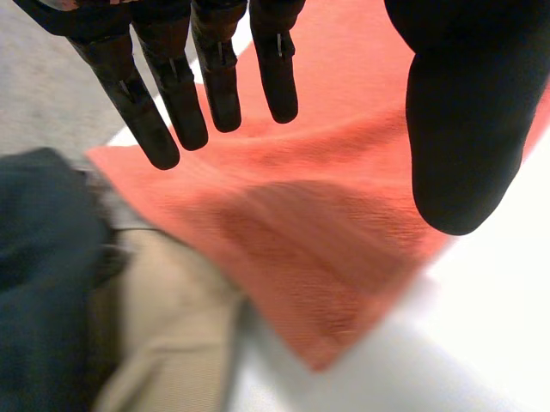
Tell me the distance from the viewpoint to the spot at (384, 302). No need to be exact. 184 mm
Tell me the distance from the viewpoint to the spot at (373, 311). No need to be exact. 182 mm
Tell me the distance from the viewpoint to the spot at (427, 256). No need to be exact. 192 mm
